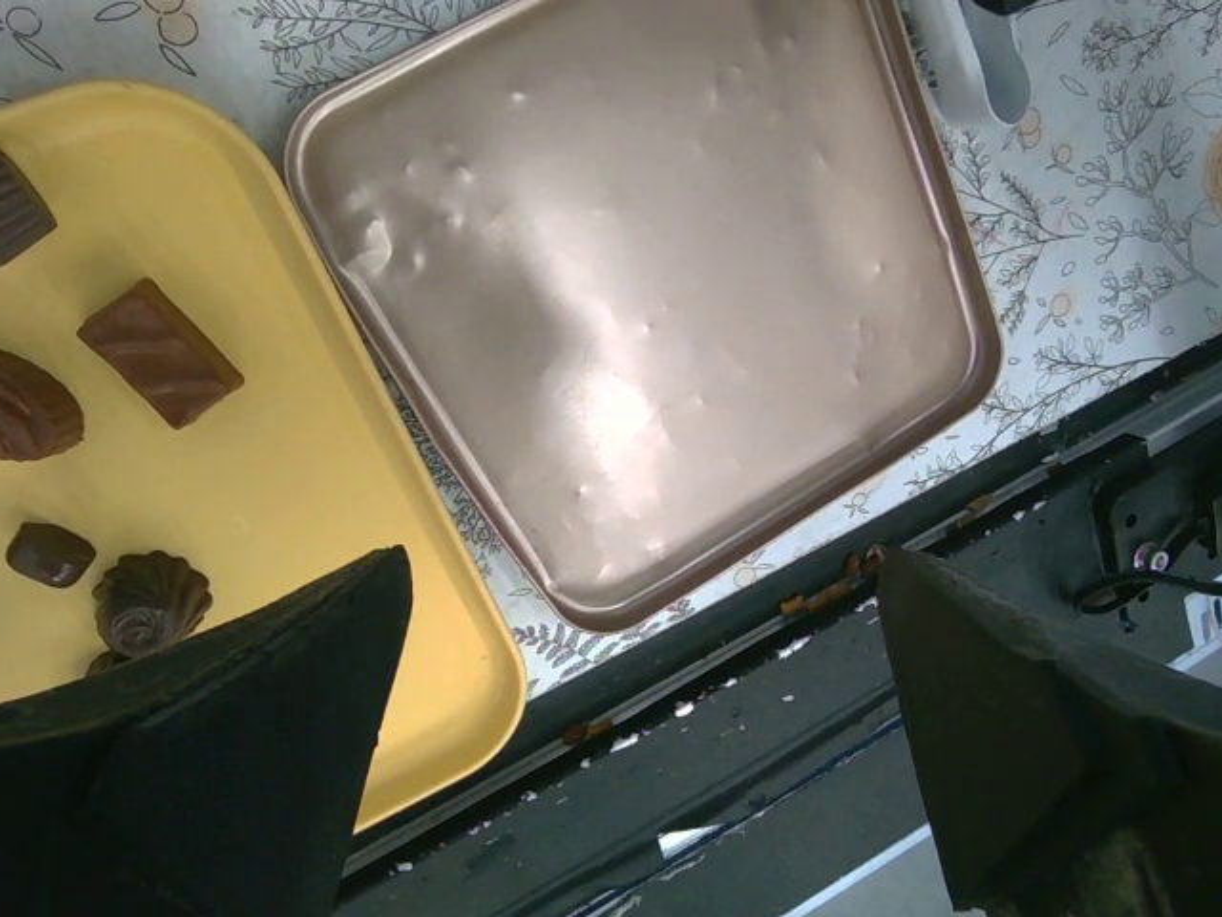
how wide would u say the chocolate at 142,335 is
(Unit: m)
0.021 m
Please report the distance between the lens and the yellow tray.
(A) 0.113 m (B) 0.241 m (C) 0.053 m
B
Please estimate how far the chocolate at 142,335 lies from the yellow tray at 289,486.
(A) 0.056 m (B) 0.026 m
A
